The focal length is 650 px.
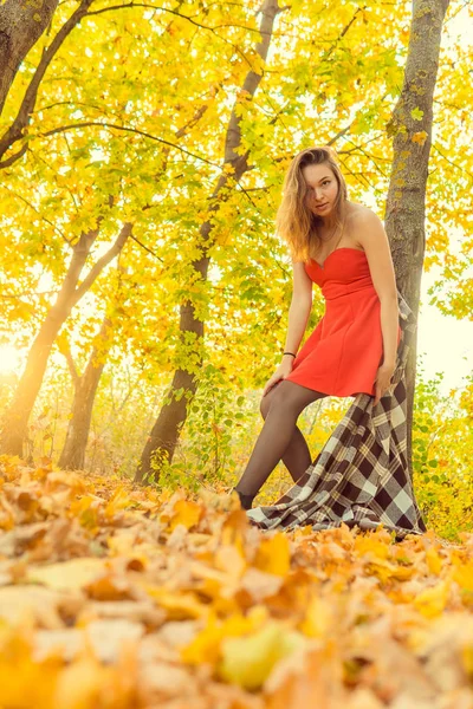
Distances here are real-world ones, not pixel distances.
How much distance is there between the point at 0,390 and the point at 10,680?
47.5 ft

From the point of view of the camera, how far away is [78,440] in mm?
10719

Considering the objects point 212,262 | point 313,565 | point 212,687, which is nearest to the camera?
point 212,687

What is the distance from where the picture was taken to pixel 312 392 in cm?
328

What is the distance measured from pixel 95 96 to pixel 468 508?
20.4ft

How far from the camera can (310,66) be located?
21.1 ft

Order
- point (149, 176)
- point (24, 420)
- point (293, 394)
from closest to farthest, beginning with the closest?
point (293, 394) → point (149, 176) → point (24, 420)

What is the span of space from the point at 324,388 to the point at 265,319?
529 centimetres

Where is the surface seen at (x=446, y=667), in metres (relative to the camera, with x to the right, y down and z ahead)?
(0.25, 0.37, 0.77)

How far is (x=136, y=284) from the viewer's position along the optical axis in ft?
37.1

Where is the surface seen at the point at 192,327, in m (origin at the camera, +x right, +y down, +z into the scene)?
(-0.57, -0.34, 8.32)

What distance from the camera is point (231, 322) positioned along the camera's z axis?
11.4 m

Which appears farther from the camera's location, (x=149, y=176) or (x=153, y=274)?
(x=153, y=274)

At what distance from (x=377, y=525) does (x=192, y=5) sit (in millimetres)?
5230

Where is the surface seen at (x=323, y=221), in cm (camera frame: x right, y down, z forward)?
(47, -72, 349)

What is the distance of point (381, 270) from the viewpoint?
332 cm

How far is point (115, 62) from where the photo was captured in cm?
736

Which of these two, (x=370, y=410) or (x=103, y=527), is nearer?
(x=103, y=527)

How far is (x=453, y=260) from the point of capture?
1014 cm

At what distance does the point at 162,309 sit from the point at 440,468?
223 inches

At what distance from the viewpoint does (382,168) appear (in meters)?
8.57

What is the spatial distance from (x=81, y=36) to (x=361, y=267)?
5.65 m

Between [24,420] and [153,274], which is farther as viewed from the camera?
[153,274]
